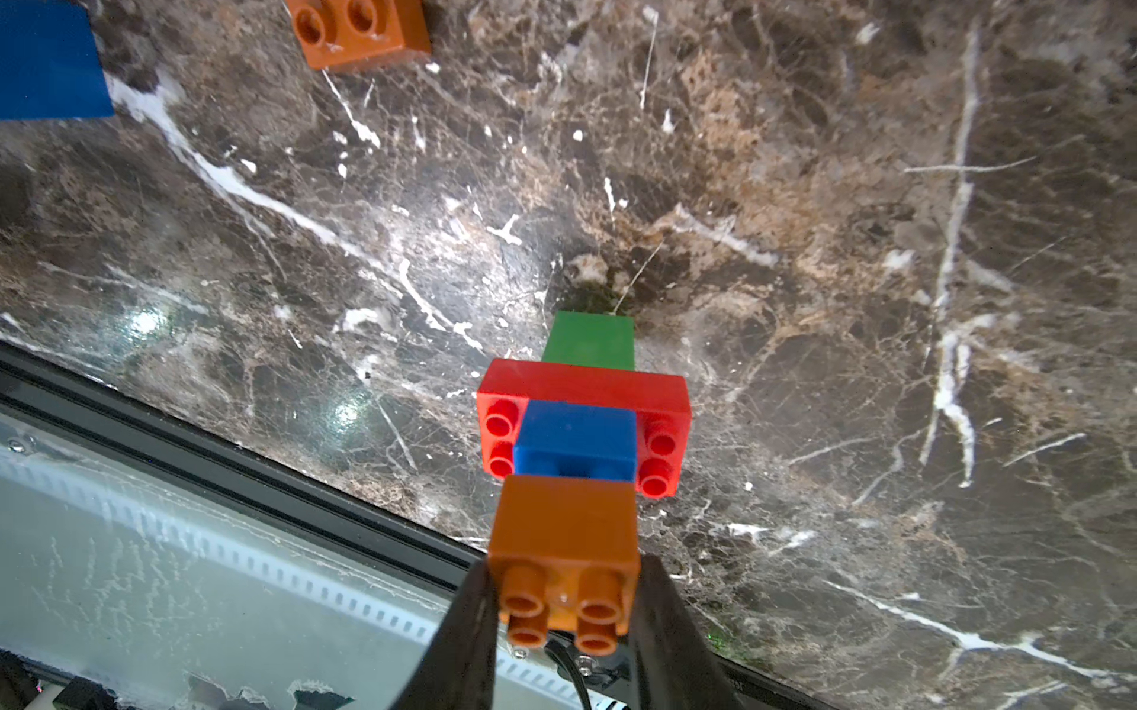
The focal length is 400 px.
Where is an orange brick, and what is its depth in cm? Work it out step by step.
Pixel: (562, 558)
Opposite edges: (487, 559), (638, 570)
Span in the image = √((638 - 487)² + (570 - 559)²) = 151 px
Real span ≈ 3.1 cm
Distance from the camera = focal length × real span / span in the image = 400 × 3.1 / 151 = 8.2 cm
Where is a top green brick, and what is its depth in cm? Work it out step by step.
Pixel: (594, 341)
Opposite edges: (549, 336), (633, 344)
Span in the image = √((633 - 549)² + (344 - 336)²) = 84 px
Real span ≈ 3.1 cm
Distance from the camera = focal length × real span / span in the image = 400 × 3.1 / 84 = 14.8 cm
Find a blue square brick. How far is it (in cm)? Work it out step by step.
Pixel: (574, 439)
Opposite edges: (518, 436), (636, 445)
Span in the image = √((636 - 518)² + (445 - 436)²) = 118 px
Real span ≈ 3.1 cm
Distance from the camera = focal length × real span / span in the image = 400 × 3.1 / 118 = 10.5 cm
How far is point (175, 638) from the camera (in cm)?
37.8
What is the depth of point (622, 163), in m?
0.138
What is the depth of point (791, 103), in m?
0.124
